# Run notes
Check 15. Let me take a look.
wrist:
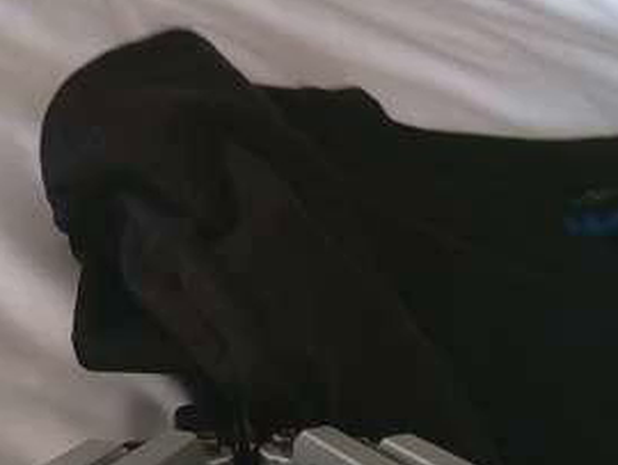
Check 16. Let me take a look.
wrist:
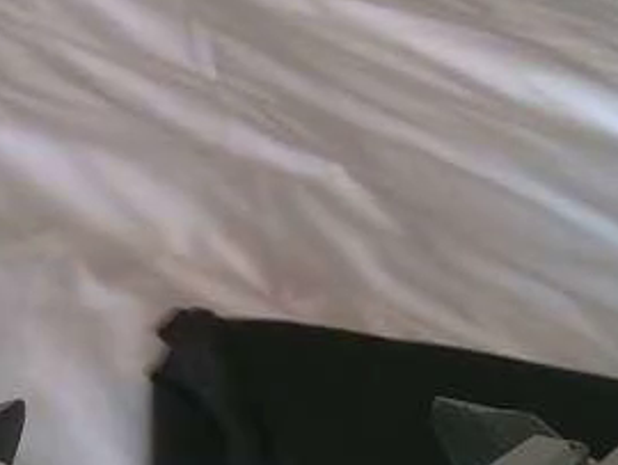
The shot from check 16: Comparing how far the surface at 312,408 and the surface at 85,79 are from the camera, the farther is the surface at 85,79.
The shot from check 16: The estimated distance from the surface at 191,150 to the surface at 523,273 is 20.3 centimetres.
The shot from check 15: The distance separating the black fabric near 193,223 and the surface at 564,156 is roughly 18.7 centimetres.
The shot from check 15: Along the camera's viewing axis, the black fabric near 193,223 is 21.3 centimetres out.
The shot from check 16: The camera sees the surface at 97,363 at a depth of 35.0 centimetres.
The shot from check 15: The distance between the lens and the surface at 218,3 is 43.8 centimetres.
